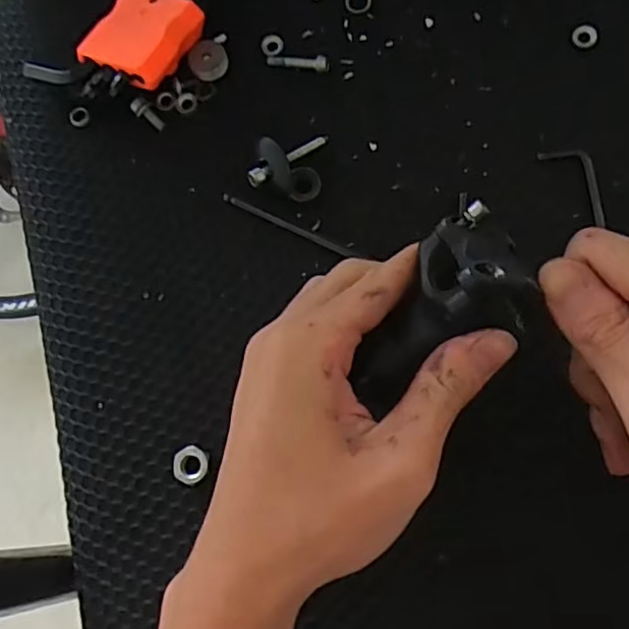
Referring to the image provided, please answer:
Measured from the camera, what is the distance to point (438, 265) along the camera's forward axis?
0.222m

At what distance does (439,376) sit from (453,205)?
0.411ft

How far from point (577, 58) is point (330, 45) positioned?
128mm

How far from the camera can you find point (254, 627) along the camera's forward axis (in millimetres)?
190

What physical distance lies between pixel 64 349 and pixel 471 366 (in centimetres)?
21.4

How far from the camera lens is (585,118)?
0.301 metres

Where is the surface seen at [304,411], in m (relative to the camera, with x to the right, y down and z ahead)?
(-0.003, 0.031, 0.195)

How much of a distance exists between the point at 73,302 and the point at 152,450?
0.291 feet

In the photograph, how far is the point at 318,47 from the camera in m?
0.330

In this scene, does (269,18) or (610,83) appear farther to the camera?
(269,18)

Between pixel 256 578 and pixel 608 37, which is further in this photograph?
pixel 608 37

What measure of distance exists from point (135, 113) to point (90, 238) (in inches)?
2.84

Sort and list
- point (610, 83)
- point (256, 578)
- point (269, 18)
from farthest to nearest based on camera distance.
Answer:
point (269, 18)
point (610, 83)
point (256, 578)

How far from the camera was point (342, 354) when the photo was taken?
205mm

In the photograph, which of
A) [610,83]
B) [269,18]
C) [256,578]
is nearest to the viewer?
[256,578]

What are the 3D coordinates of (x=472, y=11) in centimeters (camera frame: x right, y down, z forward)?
(8.4, -16.0, 32.1)

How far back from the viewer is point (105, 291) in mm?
314

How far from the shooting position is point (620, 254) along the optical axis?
0.643ft

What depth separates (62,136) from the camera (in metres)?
0.337

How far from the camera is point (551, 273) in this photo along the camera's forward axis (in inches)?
7.91

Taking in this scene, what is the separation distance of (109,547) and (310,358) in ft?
0.545

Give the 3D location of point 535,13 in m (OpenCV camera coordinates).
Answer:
(0.115, -0.156, 0.314)

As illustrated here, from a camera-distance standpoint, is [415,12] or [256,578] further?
[415,12]
